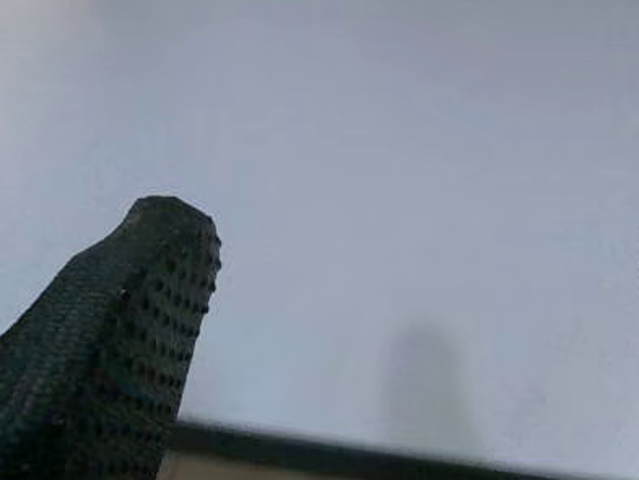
Estimate how far from the lens the point at (517, 331) is. Roughly is fine. 202 mm
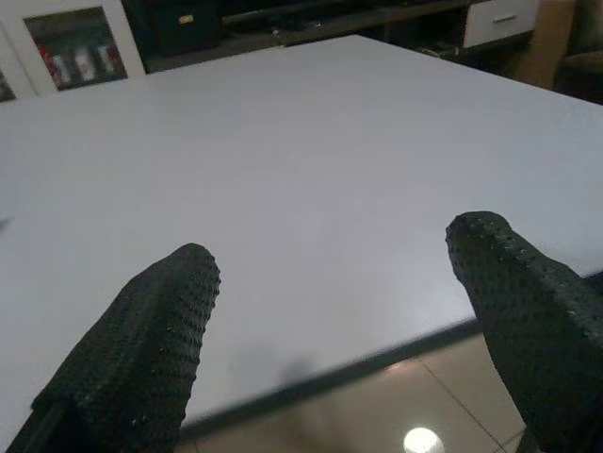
Estimate how far from the lens the point at (562, 287) is. Roughly is fine. 66 mm
